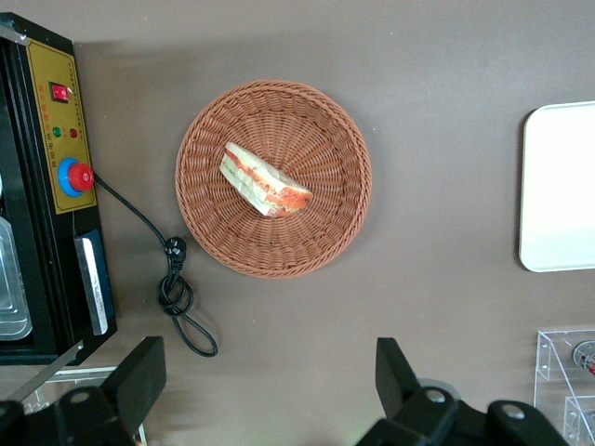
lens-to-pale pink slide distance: no pale pink slide in this image
depth to the sandwich: 47 cm
depth at the round reddish-brown wicker basket: 57 cm
